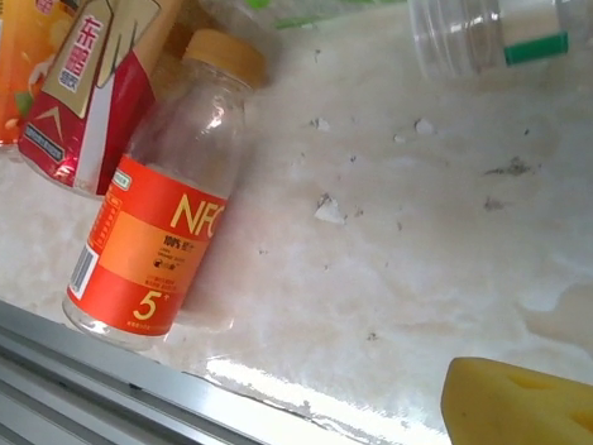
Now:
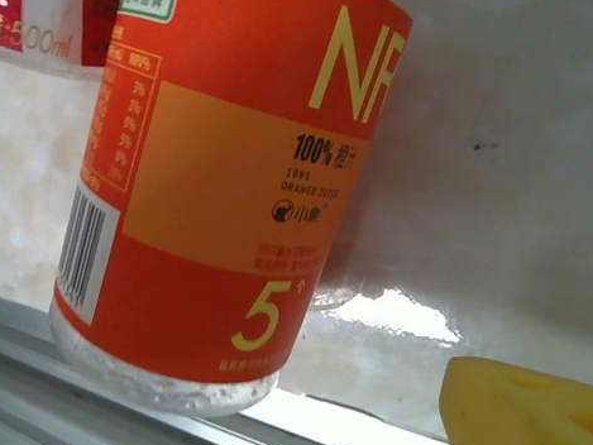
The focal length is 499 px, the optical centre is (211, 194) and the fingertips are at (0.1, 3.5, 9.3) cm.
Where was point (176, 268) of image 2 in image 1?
[115, 279]
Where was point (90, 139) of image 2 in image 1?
[93, 227]
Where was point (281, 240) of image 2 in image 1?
[157, 274]
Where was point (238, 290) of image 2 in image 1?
[137, 291]
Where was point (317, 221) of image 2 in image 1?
[174, 270]
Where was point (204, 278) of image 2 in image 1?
[125, 284]
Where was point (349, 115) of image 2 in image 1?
[188, 231]
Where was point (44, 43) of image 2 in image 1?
[82, 185]
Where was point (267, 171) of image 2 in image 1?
[152, 247]
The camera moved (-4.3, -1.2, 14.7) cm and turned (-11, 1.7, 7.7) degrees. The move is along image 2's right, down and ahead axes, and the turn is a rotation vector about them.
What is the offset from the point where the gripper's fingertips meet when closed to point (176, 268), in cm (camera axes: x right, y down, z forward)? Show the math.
In image 1: (115, 279)
Lens distortion: small
Without the rotation = (115, 279) rotated by (11, -1.7, -7.7) degrees = (107, 196)
Disparity in y = 196 - 268 = -72 px
Pixels from centre = 196 - 194 = 2 px
Depth = (focal length × move down - pixels from centre × move ahead) / disparity = (499 × (-1.2) - 2 × 14.7) / (-72) = (-598.8 - 29.4) / (-72) = -628.2 / (-72) = 8.7 cm
Right of the camera = (x - centre x) × depth / focal length = (176 - 211) × 8.7 / 499 = -0.6 cm
Down from the camera = (y - centre y) × depth / focal length = (268 - 194) × 8.7 / 499 = 1.3 cm
Offset = (right, down, depth) - fingertips = (-0.6, 1.3, 8.7) - (0.1, 3.5, 9.3) = (-0.7, -2.2, -0.6) cm
Would the fingertips close on that exact spot? no
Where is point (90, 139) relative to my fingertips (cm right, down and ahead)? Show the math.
In image 1: (93, 227)
Lens distortion: small, but the point shifts too little to triangulate reliably
Depth by eye ≈ 9.8 cm
Right of the camera = (x - centre x) × depth / focal length = (90 - 211) × 9.8 / 499 = -2.4 cm
Down from the camera = (y - centre y) × depth / focal length = (139 - 194) × 9.8 / 499 = -1.1 cm
Offset = (right, down, depth) - fingertips = (-2.4, -1.1, 9.8) - (0.1, 3.5, 9.3) = (-2.5, -4.6, 0.5) cm
Would the fingertips close on that exact spot? no
